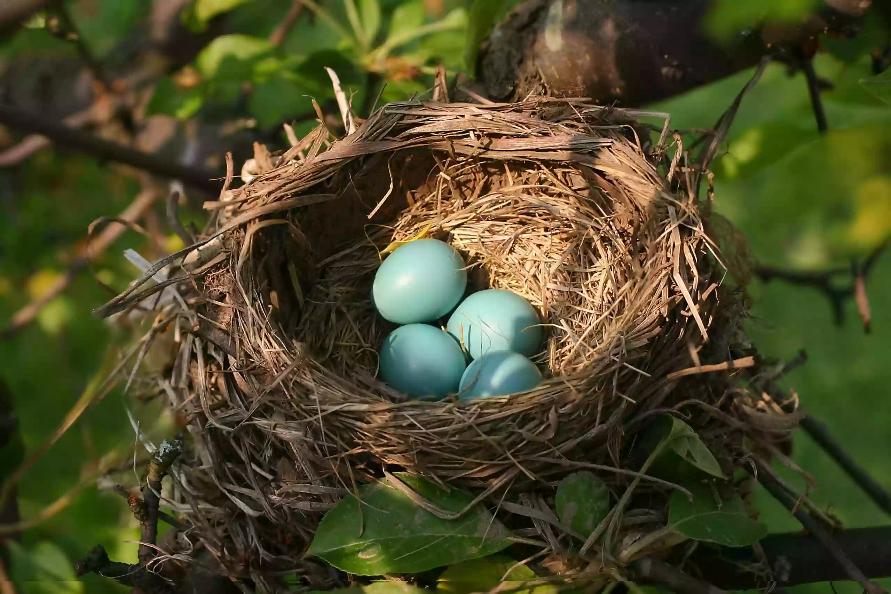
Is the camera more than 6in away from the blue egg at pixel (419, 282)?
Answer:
Yep.
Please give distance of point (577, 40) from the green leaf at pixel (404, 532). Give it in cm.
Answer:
About 14.7cm, straight-line.
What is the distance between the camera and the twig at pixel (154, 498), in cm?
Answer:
24.6cm from the camera.
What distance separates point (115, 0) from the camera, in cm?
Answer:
Depth: 40.9cm.
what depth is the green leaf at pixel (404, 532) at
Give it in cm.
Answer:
Roughly 24.5cm from the viewpoint.
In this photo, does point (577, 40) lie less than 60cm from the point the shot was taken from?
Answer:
Yep.
